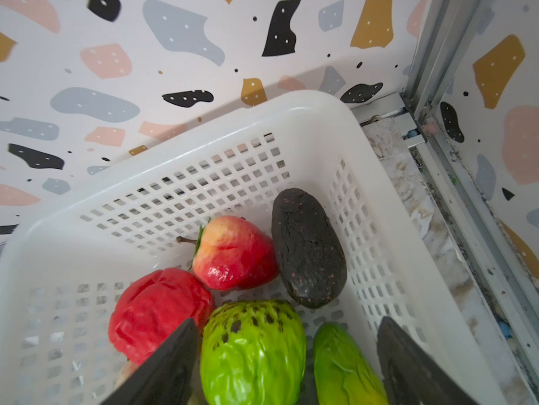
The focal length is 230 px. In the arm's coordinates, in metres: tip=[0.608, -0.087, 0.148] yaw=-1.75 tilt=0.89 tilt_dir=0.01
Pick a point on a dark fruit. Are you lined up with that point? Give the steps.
Dark fruit: pixel (307, 249)
Where the gripper would land if lowered straight down: (317, 314)
Offset right in the picture ≈ 0.001 m
Offset up in the picture ≈ 0.042 m
Picture right, in the arm's axes = (cos(yaw), sin(yaw)) = (cos(-1.75), sin(-1.75)) = (-0.178, -0.984)
Picture up, in the arm's axes = (-sin(yaw), cos(yaw)) = (0.984, -0.178)
Move = offset right × picture right + offset up × picture up = 0.001 × (-0.178, -0.984) + 0.042 × (0.984, -0.178) = (0.041, -0.008) m
Goal = tip + move = (0.608, -0.087) + (0.041, -0.008) = (0.649, -0.095) m
Length of the move = √(0.041² + (-0.008)²) = 0.042 m
Lined up (within 0.02 m)? 0.042 ≥ 0.02, so no
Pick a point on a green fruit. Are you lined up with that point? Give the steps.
Green fruit: pixel (252, 350)
Where the gripper would land if lowered straight down: (317, 314)
Offset right in the picture ≈ -0.032 m
Offset up in the picture ≈ -0.015 m
Picture right, in the arm's axes = (cos(yaw), sin(yaw)) = (cos(-1.75), sin(-1.75)) = (-0.178, -0.984)
Picture up, in the arm's axes = (-sin(yaw), cos(yaw)) = (0.984, -0.178)
Move = offset right × picture right + offset up × picture up = -0.032 × (-0.178, -0.984) + (-0.015) × (0.984, -0.178) = (-0.009, 0.034) m
Goal = tip + move = (0.608, -0.087) + (-0.009, 0.034) = (0.599, -0.053) m
Length of the move = √((-0.009)² + 0.034²) = 0.035 m
Lined up (within 0.02 m)? 0.035 ≥ 0.02, so no
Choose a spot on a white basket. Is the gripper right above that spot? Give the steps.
White basket: pixel (285, 111)
Where the gripper would land if lowered straight down: (317, 314)
Offset right in the picture ≈ -0.003 m
Offset up in the picture ≈ 0.117 m
Picture right, in the arm's axes = (cos(yaw), sin(yaw)) = (cos(-1.75), sin(-1.75)) = (-0.178, -0.984)
Picture up, in the arm's axes = (-sin(yaw), cos(yaw)) = (0.984, -0.178)
Move = offset right × picture right + offset up × picture up = -0.003 × (-0.178, -0.984) + 0.117 × (0.984, -0.178) = (0.116, -0.018) m
Goal = tip + move = (0.608, -0.087) + (0.116, -0.018) = (0.724, -0.105) m
Length of the move = √(0.116² + (-0.018)²) = 0.117 m
Lined up (within 0.02 m)? 0.117 ≥ 0.02, so no
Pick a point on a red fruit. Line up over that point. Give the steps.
Red fruit: pixel (235, 254)
Where the gripper would land if lowered straight down: (317, 314)
Offset right in the picture ≈ -0.058 m
Offset up in the picture ≈ 0.042 m
Picture right, in the arm's axes = (cos(yaw), sin(yaw)) = (cos(-1.75), sin(-1.75)) = (-0.178, -0.984)
Picture up, in the arm's axes = (-sin(yaw), cos(yaw)) = (0.984, -0.178)
Move = offset right × picture right + offset up × picture up = -0.058 × (-0.178, -0.984) + 0.042 × (0.984, -0.178) = (0.052, 0.050) m
Goal = tip + move = (0.608, -0.087) + (0.052, 0.050) = (0.660, -0.037) m
Length of the move = √(0.052² + 0.050²) = 0.072 m
Lined up before the move (within 0.02 m)? 0.072 ≥ 0.02, so no
